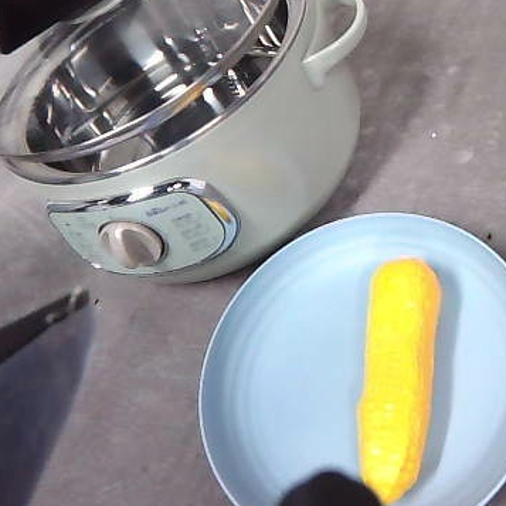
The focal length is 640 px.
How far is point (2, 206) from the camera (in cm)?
62.2
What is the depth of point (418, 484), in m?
0.328
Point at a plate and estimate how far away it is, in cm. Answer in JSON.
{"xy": [268, 384], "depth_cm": 39.3}
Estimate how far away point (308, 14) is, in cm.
40.8
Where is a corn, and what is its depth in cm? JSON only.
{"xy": [401, 377], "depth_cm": 33.4}
